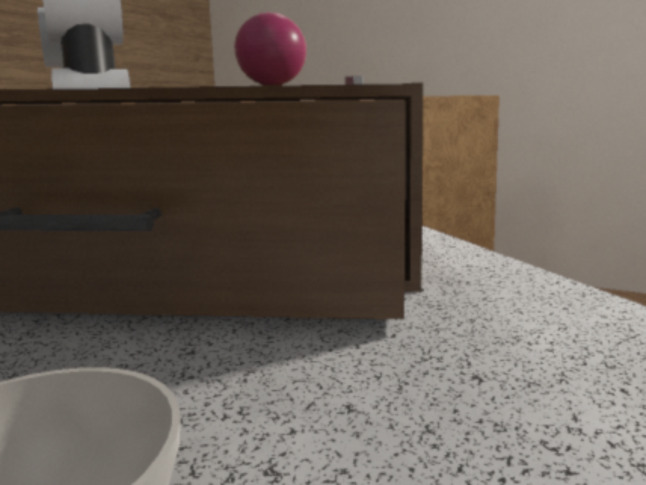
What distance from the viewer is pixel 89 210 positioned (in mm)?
397

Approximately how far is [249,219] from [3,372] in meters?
0.181

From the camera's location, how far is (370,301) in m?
0.383

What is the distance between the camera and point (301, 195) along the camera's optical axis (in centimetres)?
36.9

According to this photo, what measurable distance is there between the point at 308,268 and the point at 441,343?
10.7 centimetres

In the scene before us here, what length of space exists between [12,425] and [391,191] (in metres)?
0.241

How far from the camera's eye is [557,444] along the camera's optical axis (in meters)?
0.262

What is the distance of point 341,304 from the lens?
1.270 ft

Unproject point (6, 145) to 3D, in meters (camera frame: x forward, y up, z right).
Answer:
(0.392, 0.070, -0.224)

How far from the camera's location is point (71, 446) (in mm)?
257

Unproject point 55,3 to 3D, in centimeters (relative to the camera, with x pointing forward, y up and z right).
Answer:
(75.5, 33.9, -37.8)

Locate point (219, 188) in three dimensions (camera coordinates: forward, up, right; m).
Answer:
(0.377, 0.039, -0.072)

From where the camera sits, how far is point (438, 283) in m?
0.482

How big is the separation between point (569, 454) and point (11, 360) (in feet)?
1.145

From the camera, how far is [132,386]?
254 mm

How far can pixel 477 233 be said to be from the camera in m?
2.003
